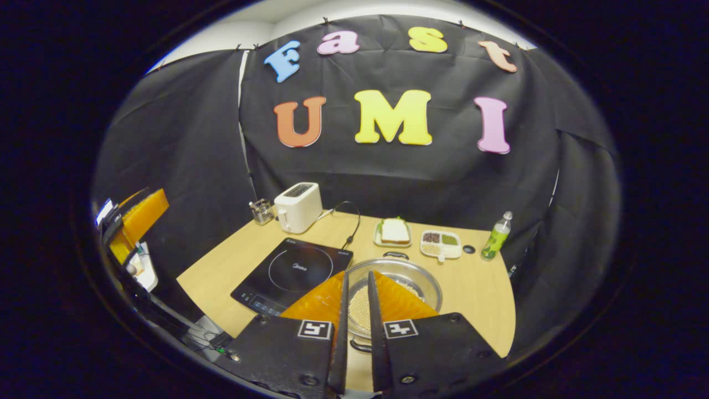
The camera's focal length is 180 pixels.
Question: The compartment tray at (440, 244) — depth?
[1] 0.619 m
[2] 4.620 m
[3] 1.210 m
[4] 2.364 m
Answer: [1]

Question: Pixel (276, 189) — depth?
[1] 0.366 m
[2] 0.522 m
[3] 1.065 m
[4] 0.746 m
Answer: [3]

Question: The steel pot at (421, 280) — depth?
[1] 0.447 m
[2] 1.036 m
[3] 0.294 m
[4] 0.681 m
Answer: [1]

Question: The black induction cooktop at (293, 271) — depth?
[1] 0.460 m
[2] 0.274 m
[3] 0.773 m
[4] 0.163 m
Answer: [1]

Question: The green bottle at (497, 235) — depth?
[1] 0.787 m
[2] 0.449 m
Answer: [2]

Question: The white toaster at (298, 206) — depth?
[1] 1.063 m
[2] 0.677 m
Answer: [2]

